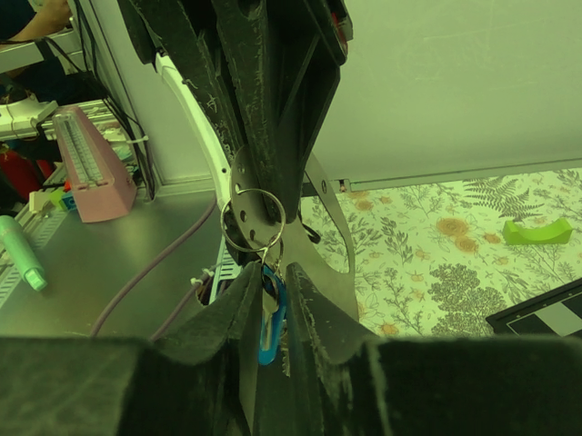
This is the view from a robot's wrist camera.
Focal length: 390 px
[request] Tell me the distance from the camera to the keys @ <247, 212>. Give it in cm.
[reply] 15.2 centimetres
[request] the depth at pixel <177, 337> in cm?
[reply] 7.8 centimetres
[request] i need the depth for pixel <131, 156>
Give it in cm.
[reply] 89.5 centimetres
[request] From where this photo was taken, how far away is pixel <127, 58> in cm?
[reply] 64.9 centimetres
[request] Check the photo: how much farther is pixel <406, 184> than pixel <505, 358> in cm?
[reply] 67.5 centimetres
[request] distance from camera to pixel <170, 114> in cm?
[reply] 71.6 centimetres
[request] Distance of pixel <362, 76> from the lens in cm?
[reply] 68.1 centimetres
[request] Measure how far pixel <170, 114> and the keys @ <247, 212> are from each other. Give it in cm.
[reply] 62.9 centimetres
